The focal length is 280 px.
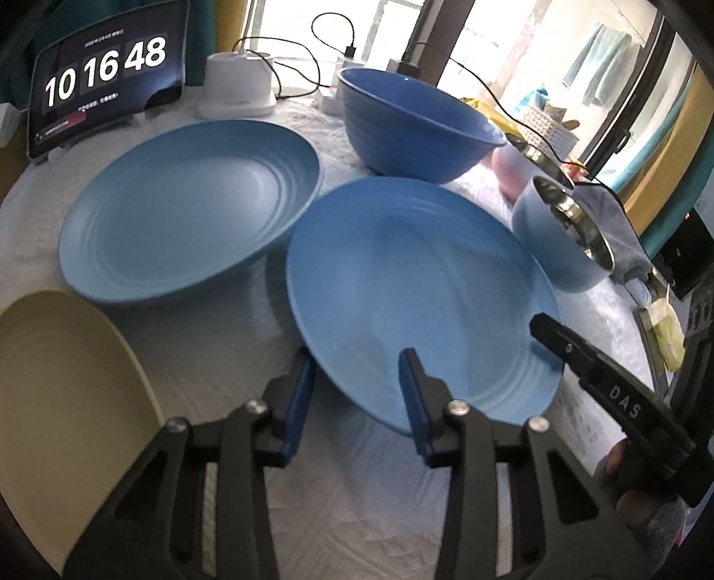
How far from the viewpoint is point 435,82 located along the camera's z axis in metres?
0.420

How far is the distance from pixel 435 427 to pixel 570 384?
0.604ft

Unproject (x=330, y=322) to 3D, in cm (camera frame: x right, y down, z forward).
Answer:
(-1.3, 1.8, 14.0)

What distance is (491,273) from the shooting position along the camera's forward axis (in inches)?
7.73

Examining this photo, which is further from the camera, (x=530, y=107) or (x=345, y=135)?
(x=530, y=107)

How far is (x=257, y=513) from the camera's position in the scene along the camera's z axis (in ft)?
0.138

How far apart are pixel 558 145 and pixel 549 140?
31mm

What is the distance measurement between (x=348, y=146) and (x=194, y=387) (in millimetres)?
257

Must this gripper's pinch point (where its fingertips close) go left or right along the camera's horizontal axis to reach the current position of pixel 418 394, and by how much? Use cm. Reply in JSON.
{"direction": "right", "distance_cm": 2.2}

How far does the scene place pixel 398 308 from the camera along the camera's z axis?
16.5cm

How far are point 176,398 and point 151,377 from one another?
1.8 centimetres

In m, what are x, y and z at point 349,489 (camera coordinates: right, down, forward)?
(-0.003, 0.094, 0.102)

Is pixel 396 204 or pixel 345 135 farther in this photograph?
pixel 345 135

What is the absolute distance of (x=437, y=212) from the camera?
21.2 centimetres

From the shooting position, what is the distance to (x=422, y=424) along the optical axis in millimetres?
77

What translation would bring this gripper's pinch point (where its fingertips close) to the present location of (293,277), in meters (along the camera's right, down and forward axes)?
(-0.031, -0.040, 0.005)

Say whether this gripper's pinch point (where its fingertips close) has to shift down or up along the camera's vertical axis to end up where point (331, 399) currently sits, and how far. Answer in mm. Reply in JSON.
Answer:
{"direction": "down", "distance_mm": 20}

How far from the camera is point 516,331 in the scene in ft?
0.550

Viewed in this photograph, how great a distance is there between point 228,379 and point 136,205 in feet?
0.502

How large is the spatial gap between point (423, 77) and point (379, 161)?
0.386 metres

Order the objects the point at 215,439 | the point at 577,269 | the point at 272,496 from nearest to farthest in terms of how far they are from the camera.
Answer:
the point at 215,439, the point at 272,496, the point at 577,269

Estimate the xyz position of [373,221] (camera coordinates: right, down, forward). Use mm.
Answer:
(13, -48, 194)

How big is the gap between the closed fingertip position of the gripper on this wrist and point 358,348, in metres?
0.011

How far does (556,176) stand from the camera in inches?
10.75

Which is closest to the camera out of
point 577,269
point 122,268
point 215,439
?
point 215,439

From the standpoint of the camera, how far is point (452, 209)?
211 mm

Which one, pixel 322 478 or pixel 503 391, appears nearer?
pixel 322 478
